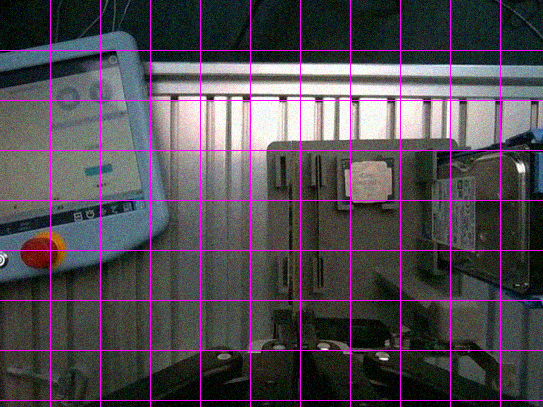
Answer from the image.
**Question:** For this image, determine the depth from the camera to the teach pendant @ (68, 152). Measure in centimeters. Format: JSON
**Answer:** {"answer_cm": 33.9}

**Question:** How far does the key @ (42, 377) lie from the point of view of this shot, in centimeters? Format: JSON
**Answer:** {"answer_cm": 37.2}

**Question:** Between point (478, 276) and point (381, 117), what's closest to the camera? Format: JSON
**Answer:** {"answer": "point (478, 276)"}

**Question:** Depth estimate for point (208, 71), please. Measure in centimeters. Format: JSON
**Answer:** {"answer_cm": 36.5}

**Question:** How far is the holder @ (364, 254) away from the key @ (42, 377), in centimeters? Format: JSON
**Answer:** {"answer_cm": 38.6}

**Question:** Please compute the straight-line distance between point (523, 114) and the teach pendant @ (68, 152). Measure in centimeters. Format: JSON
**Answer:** {"answer_cm": 49.1}

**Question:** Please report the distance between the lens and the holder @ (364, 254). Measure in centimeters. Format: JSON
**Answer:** {"answer_cm": 36.3}

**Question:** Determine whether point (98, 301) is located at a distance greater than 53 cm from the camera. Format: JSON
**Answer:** {"answer": false}

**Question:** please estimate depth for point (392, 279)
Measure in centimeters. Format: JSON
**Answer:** {"answer_cm": 33.2}

